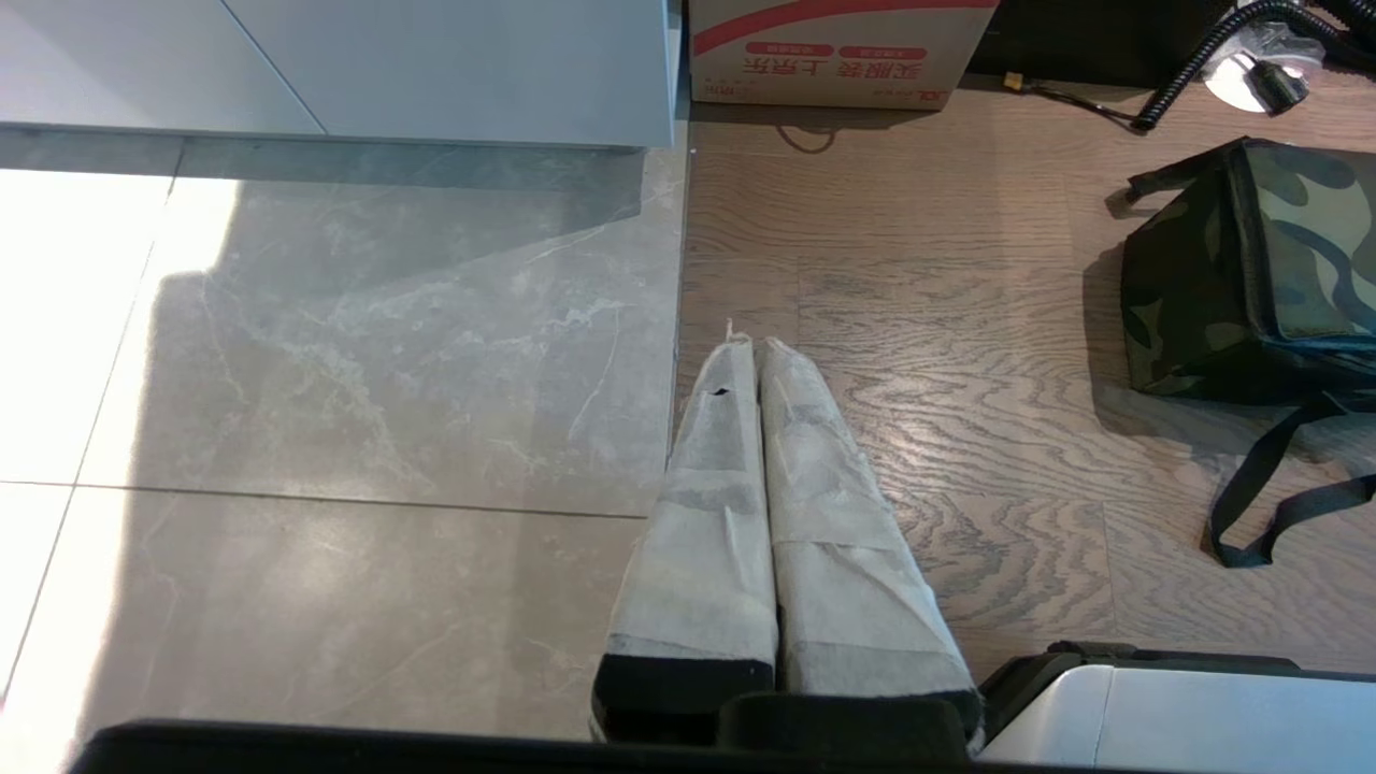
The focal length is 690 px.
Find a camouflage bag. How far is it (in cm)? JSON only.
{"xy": [1269, 270], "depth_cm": 56.1}
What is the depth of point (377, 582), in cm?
67.1
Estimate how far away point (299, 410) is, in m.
0.722
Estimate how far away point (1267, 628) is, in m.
0.653
